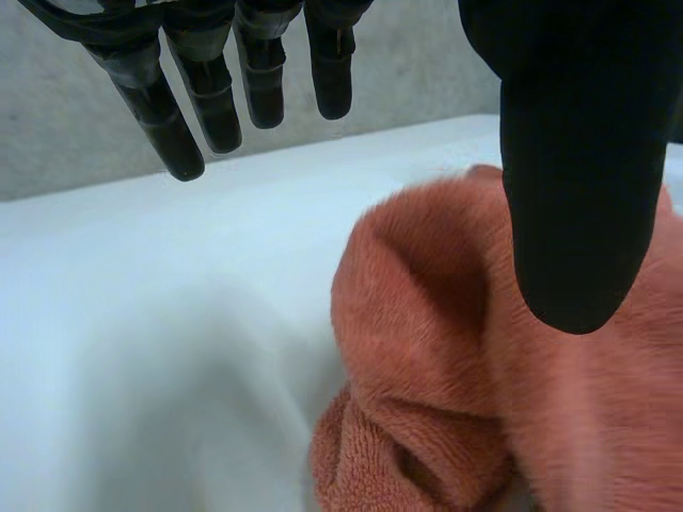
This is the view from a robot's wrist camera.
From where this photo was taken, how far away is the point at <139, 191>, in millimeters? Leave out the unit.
571
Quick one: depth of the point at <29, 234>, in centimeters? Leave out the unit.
47.1
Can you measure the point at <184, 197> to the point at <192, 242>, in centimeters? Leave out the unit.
13.0
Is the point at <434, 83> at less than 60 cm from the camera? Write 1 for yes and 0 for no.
0
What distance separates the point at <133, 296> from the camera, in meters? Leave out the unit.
0.370
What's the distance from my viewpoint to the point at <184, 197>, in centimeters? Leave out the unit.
55.3
